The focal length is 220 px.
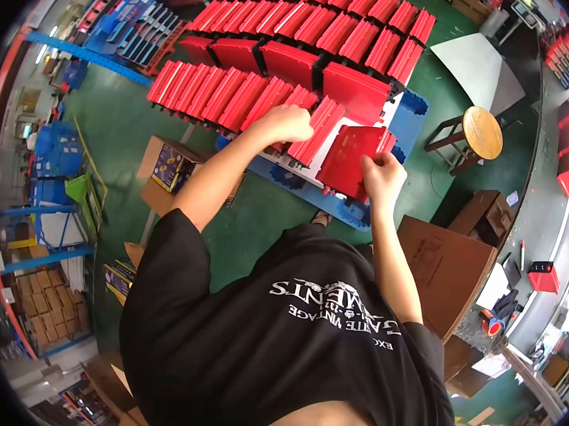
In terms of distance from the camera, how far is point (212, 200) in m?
0.376

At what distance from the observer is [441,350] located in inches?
10.14

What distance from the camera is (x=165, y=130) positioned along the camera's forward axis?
1.788 metres

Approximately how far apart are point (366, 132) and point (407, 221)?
1.056 metres

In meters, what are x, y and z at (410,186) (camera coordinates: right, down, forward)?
(0.870, -0.182, 1.322)

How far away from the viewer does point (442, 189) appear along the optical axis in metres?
1.251

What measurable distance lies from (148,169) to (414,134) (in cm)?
173.8

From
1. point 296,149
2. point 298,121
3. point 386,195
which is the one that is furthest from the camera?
point 296,149

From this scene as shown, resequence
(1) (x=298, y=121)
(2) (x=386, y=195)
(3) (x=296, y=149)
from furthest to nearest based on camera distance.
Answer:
1. (3) (x=296, y=149)
2. (1) (x=298, y=121)
3. (2) (x=386, y=195)

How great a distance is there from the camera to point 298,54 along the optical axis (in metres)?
0.468

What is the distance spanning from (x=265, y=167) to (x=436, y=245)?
114.4 cm

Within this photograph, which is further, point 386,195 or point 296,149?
point 296,149

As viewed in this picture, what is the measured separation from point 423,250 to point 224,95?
3.785 ft

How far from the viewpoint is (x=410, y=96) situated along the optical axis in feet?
3.699

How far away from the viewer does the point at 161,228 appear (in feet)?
0.947

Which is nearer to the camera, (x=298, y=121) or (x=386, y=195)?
(x=386, y=195)

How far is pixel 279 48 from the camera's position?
1.591 feet

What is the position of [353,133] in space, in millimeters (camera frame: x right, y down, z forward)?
(183, -216, 539)

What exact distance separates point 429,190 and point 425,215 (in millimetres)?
179

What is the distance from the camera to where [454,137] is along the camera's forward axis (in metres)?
0.994

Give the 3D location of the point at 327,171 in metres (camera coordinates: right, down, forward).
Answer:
(0.112, -0.109, 0.552)

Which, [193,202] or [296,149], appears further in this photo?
[296,149]

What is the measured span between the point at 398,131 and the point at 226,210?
134.7cm
